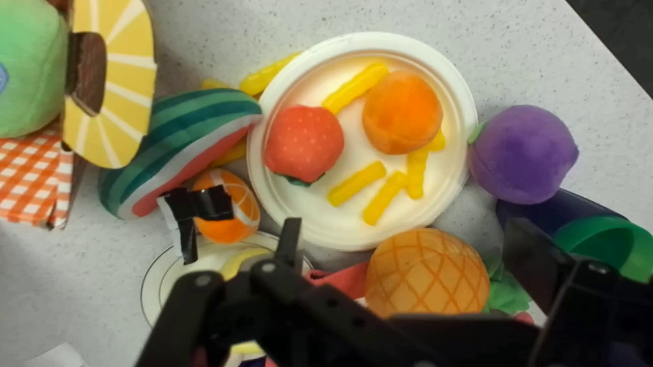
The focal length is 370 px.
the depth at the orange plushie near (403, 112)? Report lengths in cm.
23.3 centimeters
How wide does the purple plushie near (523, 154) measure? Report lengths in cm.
6.2 centimeters
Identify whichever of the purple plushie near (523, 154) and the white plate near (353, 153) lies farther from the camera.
the white plate
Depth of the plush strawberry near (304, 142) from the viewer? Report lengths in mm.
242 millimeters
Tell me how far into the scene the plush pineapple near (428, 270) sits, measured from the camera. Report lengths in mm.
269 millimeters
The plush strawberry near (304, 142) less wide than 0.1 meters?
yes
